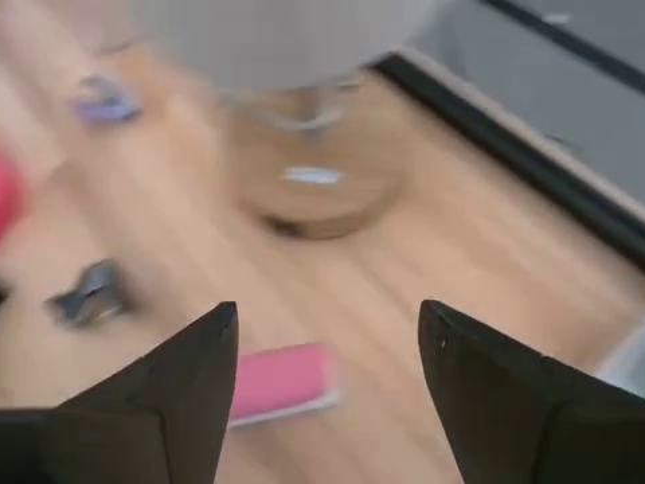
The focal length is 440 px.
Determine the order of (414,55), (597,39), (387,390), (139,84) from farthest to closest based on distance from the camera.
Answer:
(597,39), (139,84), (414,55), (387,390)

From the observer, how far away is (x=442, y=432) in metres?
0.272

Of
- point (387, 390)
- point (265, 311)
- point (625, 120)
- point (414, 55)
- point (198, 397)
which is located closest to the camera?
point (198, 397)

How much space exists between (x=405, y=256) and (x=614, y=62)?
1.439 m

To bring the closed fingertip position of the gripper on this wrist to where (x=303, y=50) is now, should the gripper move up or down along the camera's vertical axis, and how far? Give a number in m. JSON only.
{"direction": "up", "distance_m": 0.090}

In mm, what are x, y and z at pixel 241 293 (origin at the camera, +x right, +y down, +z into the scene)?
(-60, 38, 317)

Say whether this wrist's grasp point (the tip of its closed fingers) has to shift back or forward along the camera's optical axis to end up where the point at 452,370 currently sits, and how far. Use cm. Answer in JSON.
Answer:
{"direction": "back", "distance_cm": 2.0}

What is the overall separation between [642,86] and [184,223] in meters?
1.494

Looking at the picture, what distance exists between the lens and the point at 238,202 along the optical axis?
346 mm

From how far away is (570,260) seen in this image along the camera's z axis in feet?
1.009

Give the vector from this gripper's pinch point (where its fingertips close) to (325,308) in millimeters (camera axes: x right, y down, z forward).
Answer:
(-1, 28, 198)

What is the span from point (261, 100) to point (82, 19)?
269 mm

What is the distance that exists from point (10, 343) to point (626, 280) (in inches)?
17.52

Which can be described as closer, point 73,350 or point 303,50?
point 303,50

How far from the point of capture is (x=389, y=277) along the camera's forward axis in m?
0.313

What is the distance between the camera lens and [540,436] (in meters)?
0.065

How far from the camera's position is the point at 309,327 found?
0.997 feet

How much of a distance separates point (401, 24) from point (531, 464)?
15.4 cm

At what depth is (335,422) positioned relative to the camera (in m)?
0.279

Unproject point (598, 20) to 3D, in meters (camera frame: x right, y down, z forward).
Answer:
(0.869, -0.698, 1.433)

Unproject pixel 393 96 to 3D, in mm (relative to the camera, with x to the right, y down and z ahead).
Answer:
(55, -116, 352)

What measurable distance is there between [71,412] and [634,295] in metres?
0.343

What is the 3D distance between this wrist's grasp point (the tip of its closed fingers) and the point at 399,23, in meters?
0.120

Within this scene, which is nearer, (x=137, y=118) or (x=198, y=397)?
(x=198, y=397)

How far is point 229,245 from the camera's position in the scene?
0.333 meters

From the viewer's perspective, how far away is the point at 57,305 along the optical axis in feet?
0.990

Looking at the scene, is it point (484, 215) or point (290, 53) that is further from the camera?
point (484, 215)
